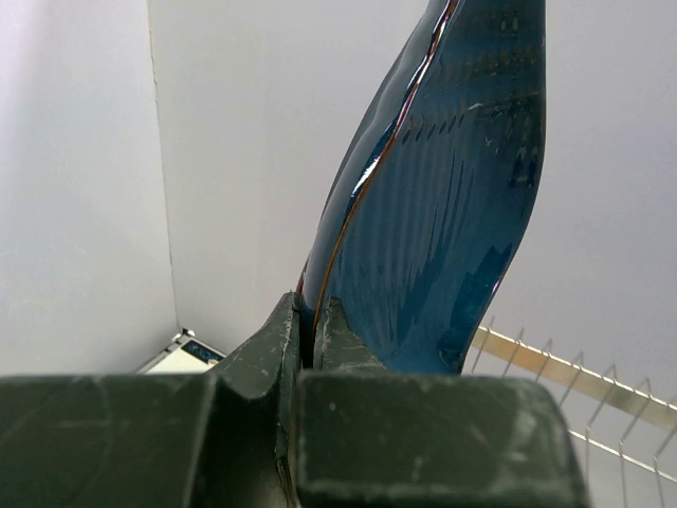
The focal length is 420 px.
Order the point at 246,430 and the point at 426,257 by distance to the camera: which is closest? the point at 246,430
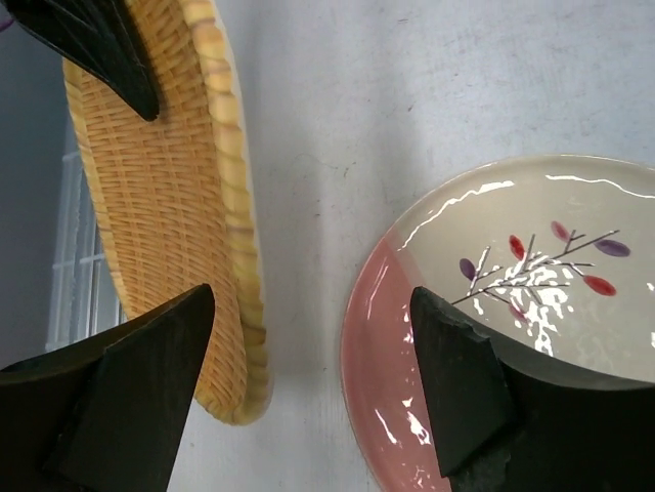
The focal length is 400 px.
Order the point at 507,113 and the point at 214,56 by distance to the camera: which is closest? the point at 214,56
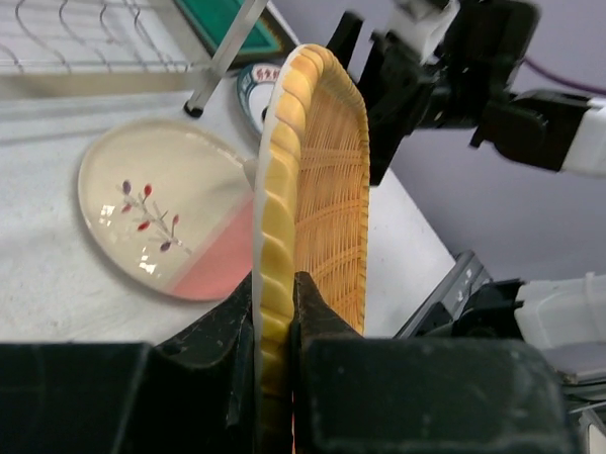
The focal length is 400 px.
Order the point at 214,275 and the point at 334,73 by distance to the camera: which is closest? the point at 334,73
